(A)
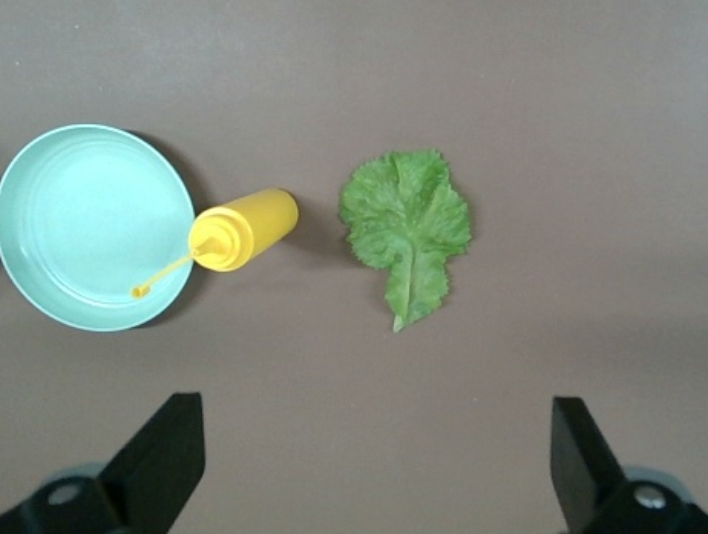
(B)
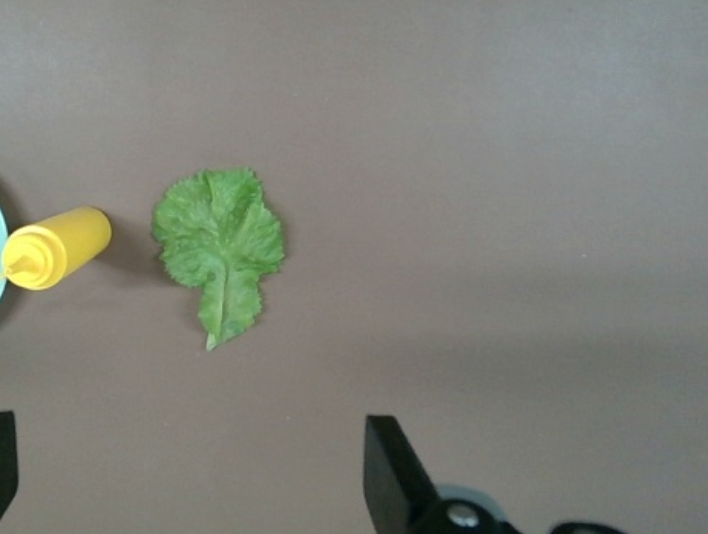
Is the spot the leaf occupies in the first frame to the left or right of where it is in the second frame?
right
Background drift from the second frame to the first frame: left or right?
right
